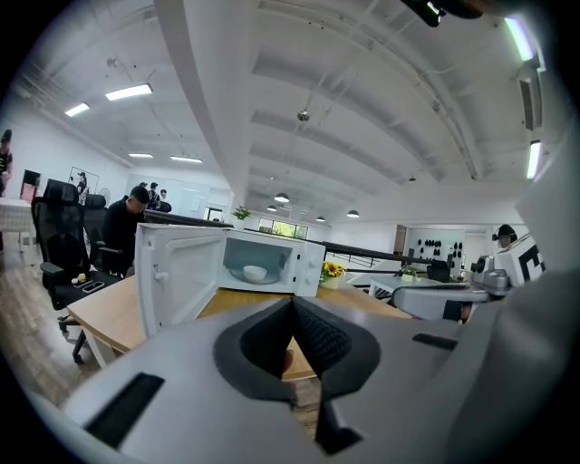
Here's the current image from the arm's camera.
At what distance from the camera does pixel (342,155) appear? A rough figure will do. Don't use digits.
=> twelve feet
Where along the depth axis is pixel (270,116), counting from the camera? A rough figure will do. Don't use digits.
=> nine feet
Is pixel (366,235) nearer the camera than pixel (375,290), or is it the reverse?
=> pixel (375,290)
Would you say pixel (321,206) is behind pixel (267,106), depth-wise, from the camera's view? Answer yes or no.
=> yes
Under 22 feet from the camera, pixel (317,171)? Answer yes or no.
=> yes
